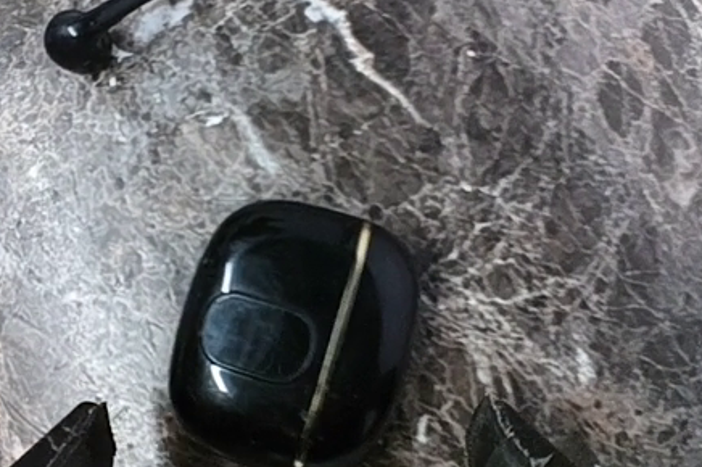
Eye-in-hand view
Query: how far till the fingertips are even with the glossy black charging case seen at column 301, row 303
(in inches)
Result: 0.5 in
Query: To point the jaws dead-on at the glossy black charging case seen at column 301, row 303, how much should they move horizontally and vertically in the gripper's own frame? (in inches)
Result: 0.1 in to the right, 0.9 in up
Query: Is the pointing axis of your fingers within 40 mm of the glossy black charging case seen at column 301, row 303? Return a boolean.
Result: true
